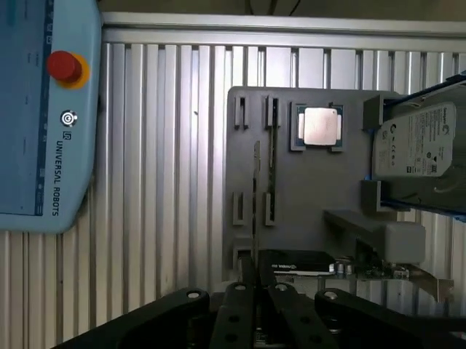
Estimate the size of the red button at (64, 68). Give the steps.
Actual size ≈ 2.9 cm
Edge pixels: (64, 51), (64, 81)
Apparent size = 81 − 51 = 30 px
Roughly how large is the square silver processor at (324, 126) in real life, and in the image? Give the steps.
Actual size ≈ 4.9 cm
Edge pixels: (298, 126), (341, 126)
Apparent size = 341 − 298 = 43 px
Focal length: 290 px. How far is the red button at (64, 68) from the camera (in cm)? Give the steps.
Depth = focal length × actual size ÷ apparent size = 290 × 2.9 ÷ 30 = 28.0 cm
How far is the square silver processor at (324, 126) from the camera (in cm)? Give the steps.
Depth = focal length × actual size ÷ apparent size = 290 × 4.9 ÷ 43 = 33.0 cm
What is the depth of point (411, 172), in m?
0.266
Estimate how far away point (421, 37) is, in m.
0.352
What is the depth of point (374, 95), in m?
0.340
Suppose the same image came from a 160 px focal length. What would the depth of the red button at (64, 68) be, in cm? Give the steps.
Depth = focal length × actual size ÷ apparent size = 160 × 2.9 ÷ 30 = 15.5 cm
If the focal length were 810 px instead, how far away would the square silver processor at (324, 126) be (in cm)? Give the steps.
Depth = focal length × actual size ÷ apparent size = 810 × 4.9 ÷ 43 = 92.3 cm
